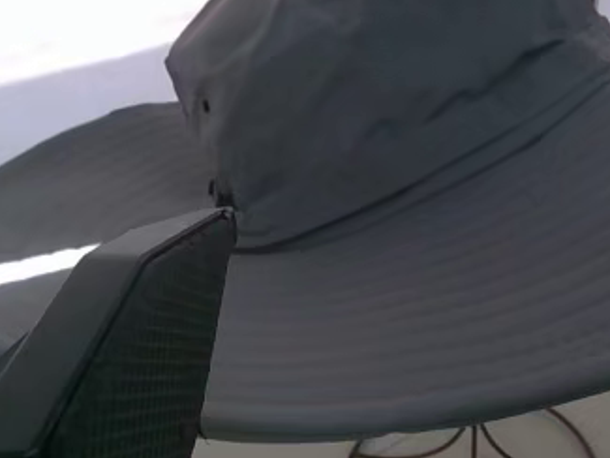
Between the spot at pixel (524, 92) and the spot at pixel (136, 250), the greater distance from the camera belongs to the spot at pixel (524, 92).
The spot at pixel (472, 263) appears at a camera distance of 21 centimetres.
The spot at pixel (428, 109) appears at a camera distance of 26 centimetres.
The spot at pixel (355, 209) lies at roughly 26 centimetres from the camera.
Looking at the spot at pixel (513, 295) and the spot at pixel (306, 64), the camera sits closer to the spot at pixel (513, 295).
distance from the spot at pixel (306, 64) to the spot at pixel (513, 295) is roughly 11 centimetres
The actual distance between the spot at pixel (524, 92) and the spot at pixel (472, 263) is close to 9 centimetres.
